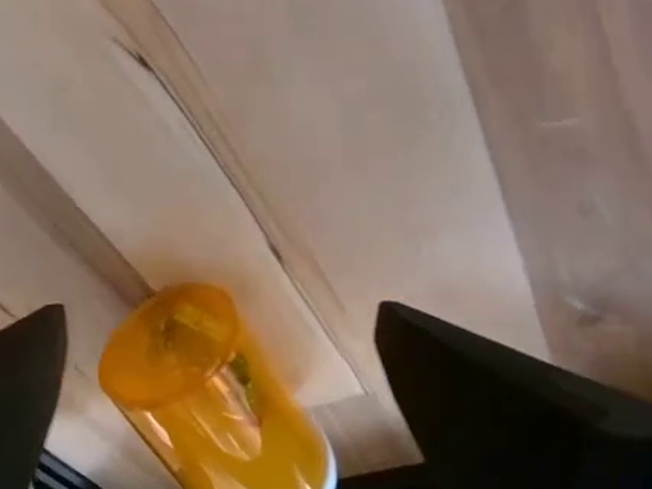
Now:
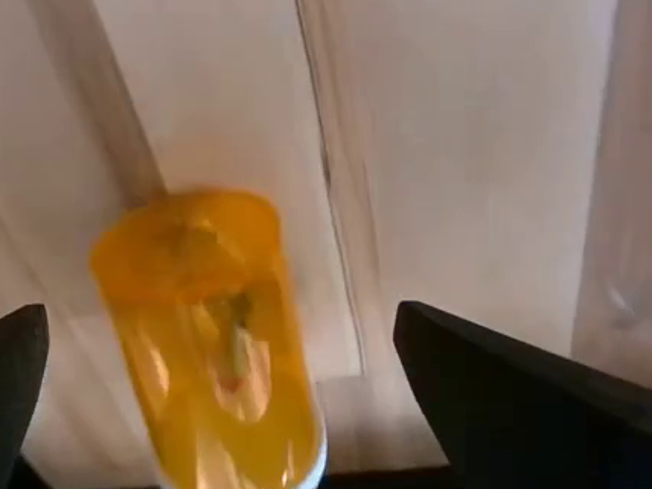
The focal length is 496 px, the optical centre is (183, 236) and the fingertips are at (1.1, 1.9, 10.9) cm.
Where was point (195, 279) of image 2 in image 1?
[185, 366]
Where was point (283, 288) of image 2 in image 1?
[253, 355]
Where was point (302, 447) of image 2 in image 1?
[309, 466]
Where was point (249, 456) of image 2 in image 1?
[261, 484]
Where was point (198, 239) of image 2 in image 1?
[183, 331]
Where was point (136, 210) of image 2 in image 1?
[131, 314]
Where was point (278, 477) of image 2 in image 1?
out of view
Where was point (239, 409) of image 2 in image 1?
[241, 450]
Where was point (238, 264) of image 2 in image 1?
[217, 343]
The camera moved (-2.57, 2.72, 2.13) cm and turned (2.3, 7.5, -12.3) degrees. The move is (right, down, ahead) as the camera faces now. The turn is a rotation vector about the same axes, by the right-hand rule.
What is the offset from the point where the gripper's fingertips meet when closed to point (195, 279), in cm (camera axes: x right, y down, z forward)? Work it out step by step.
Match in image 1: (185, 366)
Lens distortion: small
With the camera's turn undone = (185, 366) rotated by (-2.3, -7.5, 12.3) degrees = (89, 379)
Parallax in x = 89 - 195 = -106 px
Pixels from centre = 89 - 183 = -94 px
Depth = (focal length * move right - pixels from centre * move ahead) / parallax = (496 * (-2.57) - (-94) * 2.13) / (-106) = (-1274.72 - (-200.22)) / (-106) = -1074.5 / (-106) = 10.1 cm
Right of the camera = (x - centre x) * depth / focal length = (195 - 183) * 10.1 / 496 = 0.2 cm
Down from the camera = (y - centre y) * depth / focal length = (279 - 236) * 10.1 / 496 = 0.9 cm
Offset = (right, down, depth) - fingertips = (0.2, 0.9, 10.1) - (1.1, 1.9, 10.9) = (-0.9, -1.0, -0.8) cm
Between the fingers? maybe
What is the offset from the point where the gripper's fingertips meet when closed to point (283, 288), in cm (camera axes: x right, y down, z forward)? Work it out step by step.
Match in image 1: (253, 355)
Lens distortion: small
With the camera's turn undone = (253, 355) rotated by (-2.3, -7.5, 12.3) degrees = (159, 381)
Parallax in x = 159 - 283 = -124 px
Pixels from centre = 159 - 183 = -24 px
Depth = (focal length * move right - pixels from centre * move ahead) / parallax = (496 * (-2.57) - (-24) * 2.13) / (-124) = (-1274.72 - (-51.12)) / (-124) = -1223.6 / (-124) = 9.9 cm
Right of the camera = (x - centre x) * depth / focal length = (283 - 183) * 9.9 / 496 = 2.0 cm
Down from the camera = (y - centre y) * depth / focal length = (288 - 236) * 9.9 / 496 = 1.0 cm
Offset = (right, down, depth) - fingertips = (2.0, 1.0, 9.9) - (1.1, 1.9, 10.9) = (0.9, -0.9, -1.0) cm
Between the fingers? maybe
